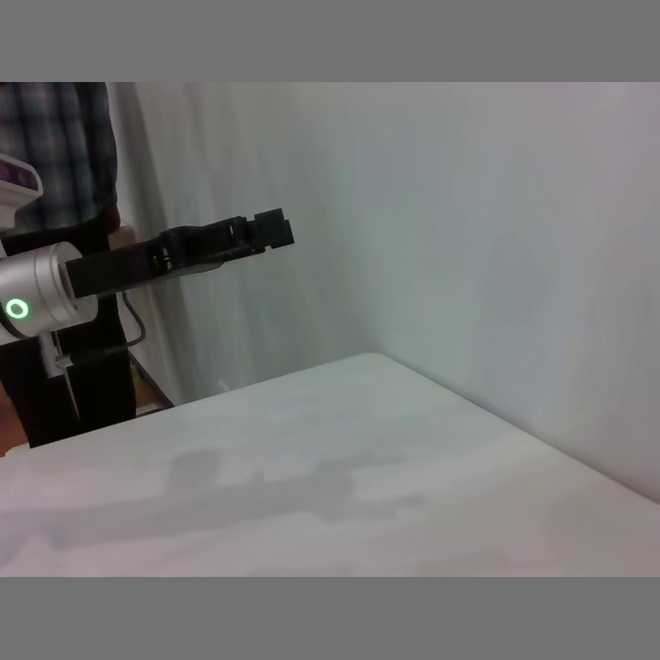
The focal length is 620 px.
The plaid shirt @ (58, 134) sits 1.39 m from the camera.
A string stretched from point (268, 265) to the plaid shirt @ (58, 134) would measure 0.65 m.
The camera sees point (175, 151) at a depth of 1.38 m.
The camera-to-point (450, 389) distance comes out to 0.74 m.
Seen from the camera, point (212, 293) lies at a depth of 1.44 m.
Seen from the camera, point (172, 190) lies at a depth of 1.49 m.
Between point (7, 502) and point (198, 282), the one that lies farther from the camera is point (198, 282).
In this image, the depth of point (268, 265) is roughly 1.10 m.
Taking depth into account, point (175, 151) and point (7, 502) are 0.94 m apart.
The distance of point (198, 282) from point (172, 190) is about 0.22 m.
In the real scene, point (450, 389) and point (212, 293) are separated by 0.84 m, point to point.
